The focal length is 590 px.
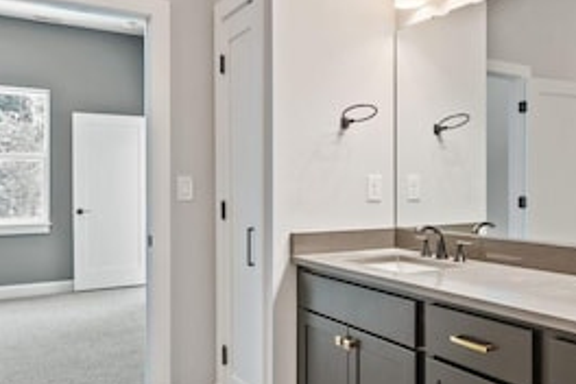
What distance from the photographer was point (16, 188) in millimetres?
6695

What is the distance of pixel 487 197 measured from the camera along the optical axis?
244cm

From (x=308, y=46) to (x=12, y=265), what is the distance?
16.7ft

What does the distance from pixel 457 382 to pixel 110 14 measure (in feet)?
8.05

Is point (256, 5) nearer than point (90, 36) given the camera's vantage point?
Yes

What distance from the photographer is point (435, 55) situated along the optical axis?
8.96 feet

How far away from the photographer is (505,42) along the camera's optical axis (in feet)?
7.79

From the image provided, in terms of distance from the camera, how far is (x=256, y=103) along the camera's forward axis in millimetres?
2735

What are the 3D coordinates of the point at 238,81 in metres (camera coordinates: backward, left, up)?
(-2.97, 0.22, 0.55)

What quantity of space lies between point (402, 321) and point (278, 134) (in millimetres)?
1024

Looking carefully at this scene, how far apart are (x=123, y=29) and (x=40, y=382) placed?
13.9ft

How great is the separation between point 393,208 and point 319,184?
42 cm

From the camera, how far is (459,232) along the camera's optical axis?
101 inches

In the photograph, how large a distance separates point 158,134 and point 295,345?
4.21 ft

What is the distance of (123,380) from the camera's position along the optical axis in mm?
3851

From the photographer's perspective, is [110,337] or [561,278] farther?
[110,337]

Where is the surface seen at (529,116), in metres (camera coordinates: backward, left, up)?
(-2.25, -0.98, 0.31)

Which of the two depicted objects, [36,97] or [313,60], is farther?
[36,97]

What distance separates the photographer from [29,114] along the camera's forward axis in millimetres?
6668

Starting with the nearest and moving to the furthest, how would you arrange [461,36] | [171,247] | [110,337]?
[461,36] < [171,247] < [110,337]

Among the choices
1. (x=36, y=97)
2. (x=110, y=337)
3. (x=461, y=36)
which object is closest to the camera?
(x=461, y=36)

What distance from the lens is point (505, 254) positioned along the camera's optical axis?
2.31m

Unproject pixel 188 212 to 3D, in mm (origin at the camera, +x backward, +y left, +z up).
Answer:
(-3234, 491, -106)
